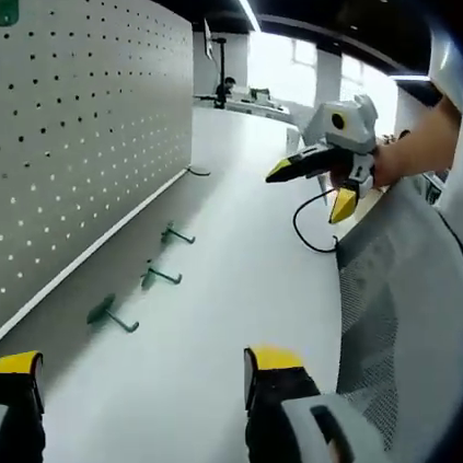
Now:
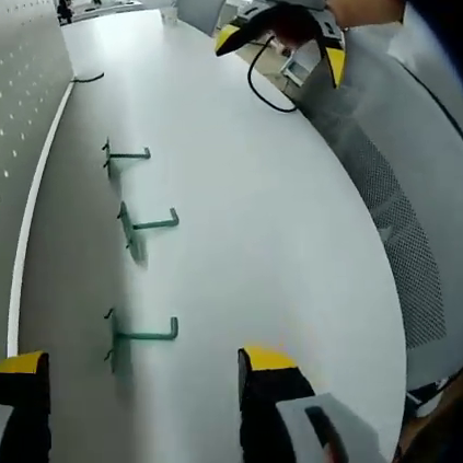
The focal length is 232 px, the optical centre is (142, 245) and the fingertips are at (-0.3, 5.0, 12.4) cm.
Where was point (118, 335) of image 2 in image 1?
[106, 310]
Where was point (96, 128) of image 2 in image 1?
[173, 212]
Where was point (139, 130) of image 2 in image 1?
[199, 224]
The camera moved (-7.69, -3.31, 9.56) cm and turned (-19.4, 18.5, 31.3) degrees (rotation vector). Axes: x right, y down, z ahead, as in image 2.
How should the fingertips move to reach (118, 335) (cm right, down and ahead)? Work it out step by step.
Match in image 1: (106, 310)
Lens distortion: small
With the camera's turn undone = (106, 310) rotated by (19.4, -18.5, -31.3) degrees = (50, 265)
Parallax in y = 265 - 335 = -70 px
Pixels from centre = 265 - 245 = 20 px
Depth = (focal length * move down - pixels from centre * move ahead) / parallax = (232 * (-3.31) - 20 * 9.56) / (-70) = (-767.92 - 191.2) / (-70) = -959.12 / (-70) = 13.7 cm
Right of the camera ≈ -1.4 cm
Down from the camera ≈ 5.6 cm
From the fingertips = (right, down, depth) - fingertips = (-1.4, 5.6, 13.7) - (-0.3, 5.0, 12.4) = (-1.1, 0.6, 1.3) cm
Would closing now pinch that exact spot? maybe
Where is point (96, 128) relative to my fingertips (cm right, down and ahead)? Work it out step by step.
Match in image 1: (173, 212)
Lens distortion: too large to triangulate
Depth ≈ 24.7 cm
Right of the camera ≈ -5.4 cm
Down from the camera ≈ -13.9 cm
From the fingertips = (right, down, depth) - fingertips = (-5.4, -13.9, 24.7) - (-0.3, 5.0, 12.4) = (-5.1, -18.9, 12.3) cm
Would closing now pinch that exact spot? no
